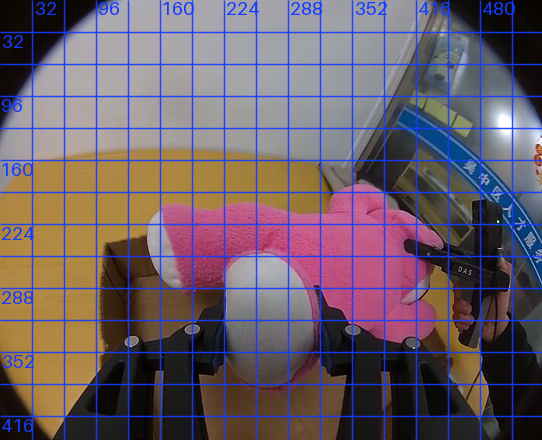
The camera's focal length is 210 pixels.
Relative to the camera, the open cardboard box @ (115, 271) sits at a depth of 22.5 cm.
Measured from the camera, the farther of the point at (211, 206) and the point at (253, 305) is the point at (211, 206).
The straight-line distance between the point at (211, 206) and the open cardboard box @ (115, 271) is 27.3 cm.
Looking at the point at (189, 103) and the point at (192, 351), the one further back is the point at (189, 103).
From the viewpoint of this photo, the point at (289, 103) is 60.3 cm away.
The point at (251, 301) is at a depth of 8.7 cm.
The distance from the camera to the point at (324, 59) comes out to 50.2 cm.
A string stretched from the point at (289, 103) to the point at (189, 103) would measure 32.2 cm.
